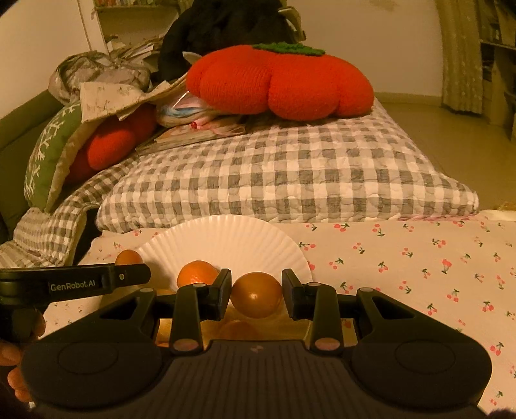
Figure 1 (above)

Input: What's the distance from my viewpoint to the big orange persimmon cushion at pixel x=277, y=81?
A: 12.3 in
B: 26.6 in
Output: A
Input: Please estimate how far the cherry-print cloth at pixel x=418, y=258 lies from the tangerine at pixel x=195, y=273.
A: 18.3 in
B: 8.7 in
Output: B
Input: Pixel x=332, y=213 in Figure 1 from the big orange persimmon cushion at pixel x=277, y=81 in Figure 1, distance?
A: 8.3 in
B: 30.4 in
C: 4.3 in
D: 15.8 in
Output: A
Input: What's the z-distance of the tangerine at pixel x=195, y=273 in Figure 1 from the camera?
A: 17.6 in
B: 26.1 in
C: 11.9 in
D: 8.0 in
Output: D
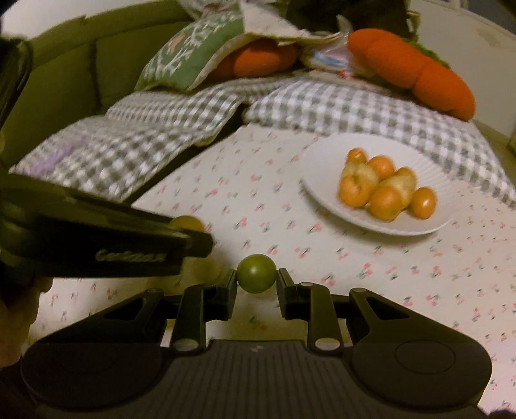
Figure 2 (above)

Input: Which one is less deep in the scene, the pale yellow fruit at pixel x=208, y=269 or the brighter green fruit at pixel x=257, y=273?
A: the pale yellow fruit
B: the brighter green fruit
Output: B
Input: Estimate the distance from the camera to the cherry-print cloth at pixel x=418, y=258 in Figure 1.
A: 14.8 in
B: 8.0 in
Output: B
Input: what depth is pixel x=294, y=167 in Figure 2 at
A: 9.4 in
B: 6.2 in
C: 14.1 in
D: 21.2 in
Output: C
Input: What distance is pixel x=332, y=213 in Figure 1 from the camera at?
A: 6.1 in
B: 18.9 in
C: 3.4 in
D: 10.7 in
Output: D
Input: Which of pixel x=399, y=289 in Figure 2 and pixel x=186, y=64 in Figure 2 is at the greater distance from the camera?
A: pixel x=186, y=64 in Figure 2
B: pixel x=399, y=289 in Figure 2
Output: A
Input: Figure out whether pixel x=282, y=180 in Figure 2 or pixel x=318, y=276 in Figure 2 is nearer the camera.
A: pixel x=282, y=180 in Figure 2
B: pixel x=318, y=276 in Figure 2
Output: B
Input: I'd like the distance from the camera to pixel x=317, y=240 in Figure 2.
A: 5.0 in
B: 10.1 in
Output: B
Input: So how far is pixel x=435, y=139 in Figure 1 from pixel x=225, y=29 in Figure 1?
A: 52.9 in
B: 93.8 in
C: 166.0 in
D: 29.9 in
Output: A
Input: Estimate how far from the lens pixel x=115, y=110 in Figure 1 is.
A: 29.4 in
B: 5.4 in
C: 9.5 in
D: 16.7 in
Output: D
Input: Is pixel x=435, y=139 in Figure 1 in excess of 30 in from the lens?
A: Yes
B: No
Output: A
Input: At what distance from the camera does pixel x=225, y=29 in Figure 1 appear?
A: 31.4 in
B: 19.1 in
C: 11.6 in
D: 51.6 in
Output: A
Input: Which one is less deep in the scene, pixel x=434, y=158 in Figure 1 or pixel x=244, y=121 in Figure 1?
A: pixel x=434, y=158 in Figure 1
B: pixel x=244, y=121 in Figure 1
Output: B
